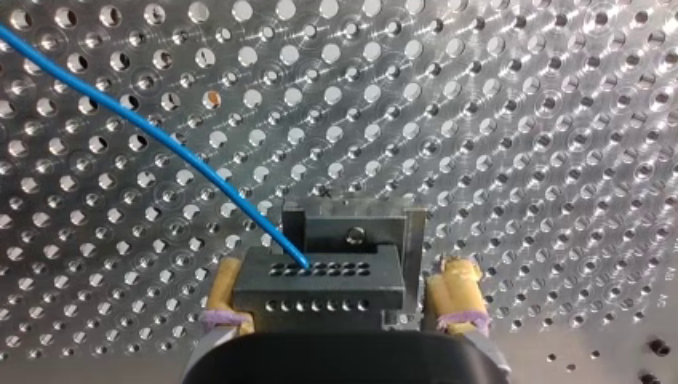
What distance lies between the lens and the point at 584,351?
1.080 ft

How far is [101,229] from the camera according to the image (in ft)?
0.880

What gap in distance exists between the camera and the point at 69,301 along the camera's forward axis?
28.1cm

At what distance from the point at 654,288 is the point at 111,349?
0.346m

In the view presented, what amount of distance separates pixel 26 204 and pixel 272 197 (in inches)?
5.12

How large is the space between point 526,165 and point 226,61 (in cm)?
17.3

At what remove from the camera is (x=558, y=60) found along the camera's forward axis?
0.821 feet

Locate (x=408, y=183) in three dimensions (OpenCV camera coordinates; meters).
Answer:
(0.038, -0.013, 0.273)

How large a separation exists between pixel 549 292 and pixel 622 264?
4.8 cm

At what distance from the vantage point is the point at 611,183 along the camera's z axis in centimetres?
28.0

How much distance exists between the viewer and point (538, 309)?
0.314 metres

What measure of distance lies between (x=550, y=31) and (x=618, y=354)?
0.740 feet

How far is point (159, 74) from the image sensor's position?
241 mm

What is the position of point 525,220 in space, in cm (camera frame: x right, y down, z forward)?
(11.0, 0.9, 28.7)

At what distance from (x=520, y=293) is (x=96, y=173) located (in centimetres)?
26.0

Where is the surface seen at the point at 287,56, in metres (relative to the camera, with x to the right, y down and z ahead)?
(-0.027, -0.074, 0.241)

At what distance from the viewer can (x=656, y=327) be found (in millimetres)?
324

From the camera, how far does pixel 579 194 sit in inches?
11.10
